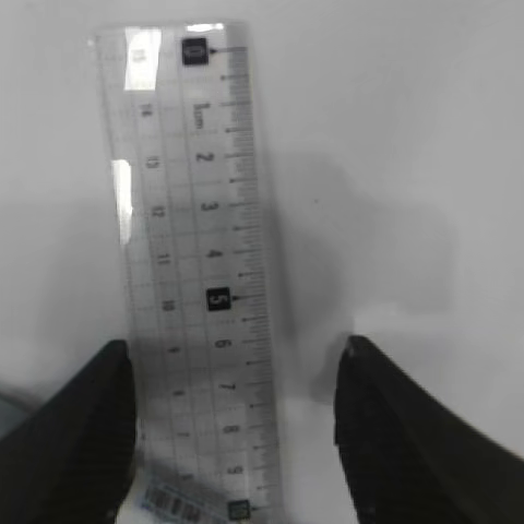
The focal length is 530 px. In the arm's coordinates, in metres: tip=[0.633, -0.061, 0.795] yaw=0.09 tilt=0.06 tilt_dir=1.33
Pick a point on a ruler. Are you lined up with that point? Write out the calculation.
Ruler: pixel (174, 81)
Spot straight below the gripper: (232, 346)
Error right in the picture ≈ -0.012 m
Error up in the picture ≈ 0.058 m
Picture right, in the arm's axes = (cos(yaw), sin(yaw)) = (cos(0.09), sin(0.09)) = (0.996, 0.090)
Picture up, in the arm's axes = (-sin(yaw), cos(yaw)) = (-0.090, 0.996)
Move = error right × picture right + error up × picture up = -0.012 × (0.996, 0.090) + 0.058 × (-0.090, 0.996) = (-0.017, 0.057) m
Target = tip + move = (0.633, -0.061) + (-0.017, 0.057) = (0.616, -0.004) m
Distance to move = √((-0.017)² + 0.057²) = 0.059 m
Lined up (within 0.02 m)? 0.059 ≥ 0.02, so no
